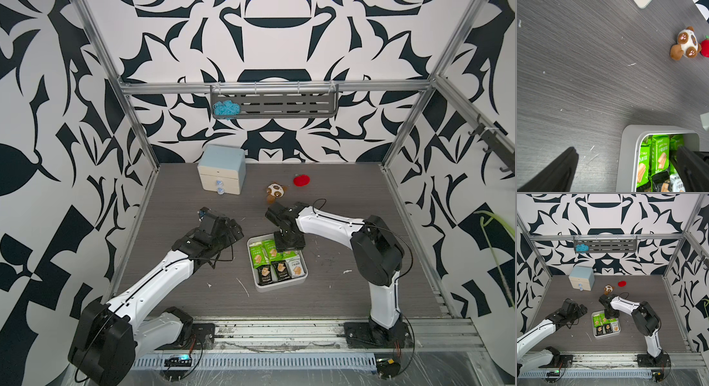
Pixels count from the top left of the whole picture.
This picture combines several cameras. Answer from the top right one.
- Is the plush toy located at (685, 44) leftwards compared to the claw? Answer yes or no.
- No.
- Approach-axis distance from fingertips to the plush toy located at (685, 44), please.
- About 10.3 inches, forward only.
